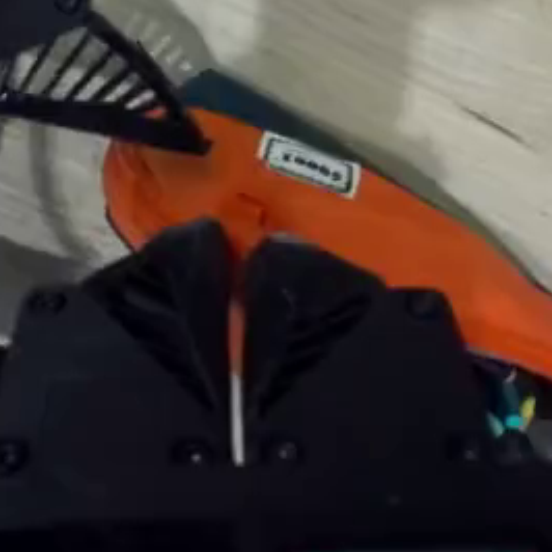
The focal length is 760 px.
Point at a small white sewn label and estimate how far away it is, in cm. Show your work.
Position in the image: (291, 158)
Edges: (259, 146), (358, 182)
Size in the image = sqrt((358 - 259)^2 + (182 - 146)^2) = 105 px
Physical size ≈ 3.3 cm
Distance = focal length * physical size / size in the image = 760 * 3.3 / 105 = 23.9 cm
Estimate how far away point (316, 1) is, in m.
0.29
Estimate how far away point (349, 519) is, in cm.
10.6
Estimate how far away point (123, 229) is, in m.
0.25
